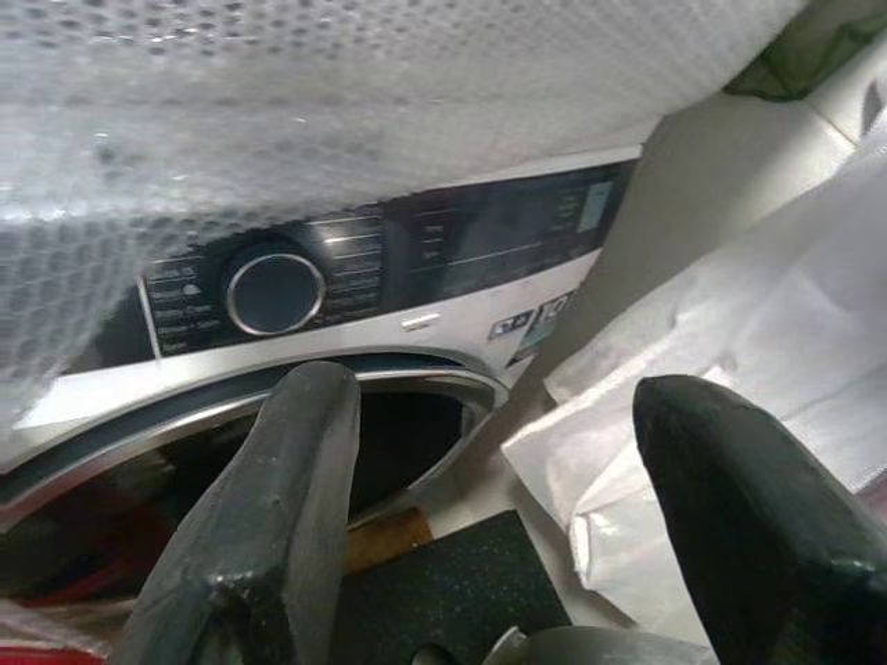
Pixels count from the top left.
The dial is roughly 4.8 cm across.
The dial has a depth from the camera of 27.9 cm.
